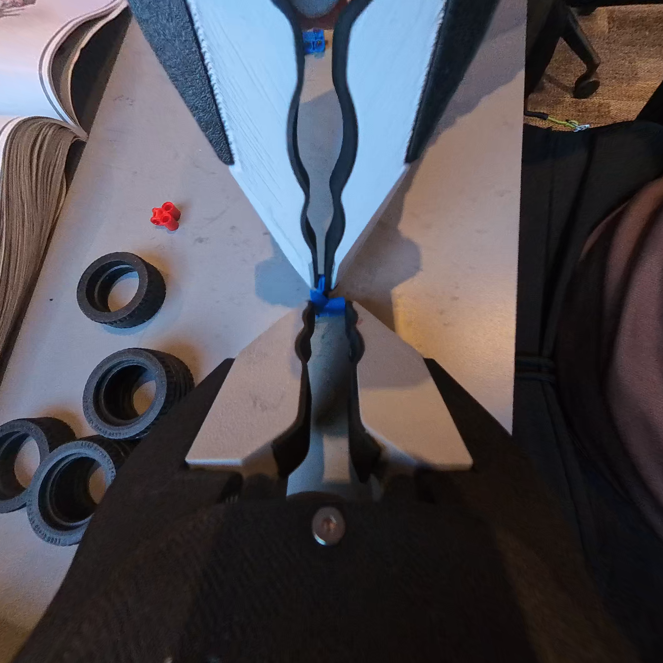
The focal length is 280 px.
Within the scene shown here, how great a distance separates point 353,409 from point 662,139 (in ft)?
1.17

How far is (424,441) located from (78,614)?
0.07 m

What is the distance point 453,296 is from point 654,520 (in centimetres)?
19.4

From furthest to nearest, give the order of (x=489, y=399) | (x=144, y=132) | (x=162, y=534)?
(x=144, y=132) > (x=489, y=399) > (x=162, y=534)

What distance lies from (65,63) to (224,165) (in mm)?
127

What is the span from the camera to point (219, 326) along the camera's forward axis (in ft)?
0.52

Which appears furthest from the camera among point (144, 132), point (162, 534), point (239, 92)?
point (144, 132)

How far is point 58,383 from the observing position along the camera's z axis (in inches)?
6.20

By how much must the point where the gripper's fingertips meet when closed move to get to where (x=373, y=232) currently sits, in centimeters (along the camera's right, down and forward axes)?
(2.5, -4.4, 1.2)

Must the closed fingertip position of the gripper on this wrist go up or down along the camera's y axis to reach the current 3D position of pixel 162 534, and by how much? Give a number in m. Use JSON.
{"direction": "down", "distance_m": 0.051}

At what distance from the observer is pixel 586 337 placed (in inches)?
7.97

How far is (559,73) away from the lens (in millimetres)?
1000

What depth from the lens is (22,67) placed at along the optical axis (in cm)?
17.3

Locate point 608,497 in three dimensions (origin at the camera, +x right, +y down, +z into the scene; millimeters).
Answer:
(195, 117, 196)

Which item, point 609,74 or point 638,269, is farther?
point 609,74

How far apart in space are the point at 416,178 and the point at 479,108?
66mm

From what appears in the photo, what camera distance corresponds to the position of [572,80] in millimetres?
986

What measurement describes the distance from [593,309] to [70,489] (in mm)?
334

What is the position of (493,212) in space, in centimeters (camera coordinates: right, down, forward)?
(9.4, -6.9, 16.1)

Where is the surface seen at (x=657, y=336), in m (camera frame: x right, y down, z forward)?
(0.187, 0.003, 0.159)

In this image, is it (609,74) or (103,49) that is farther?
(609,74)

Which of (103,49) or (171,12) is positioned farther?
(103,49)

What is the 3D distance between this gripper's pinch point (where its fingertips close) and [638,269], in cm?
19.3

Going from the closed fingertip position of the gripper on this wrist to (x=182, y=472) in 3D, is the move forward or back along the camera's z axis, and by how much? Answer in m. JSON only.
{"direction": "back", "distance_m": 0.090}

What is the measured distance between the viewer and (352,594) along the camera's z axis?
1.66 inches

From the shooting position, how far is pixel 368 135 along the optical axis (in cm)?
8.8

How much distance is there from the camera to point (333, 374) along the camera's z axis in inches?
5.79
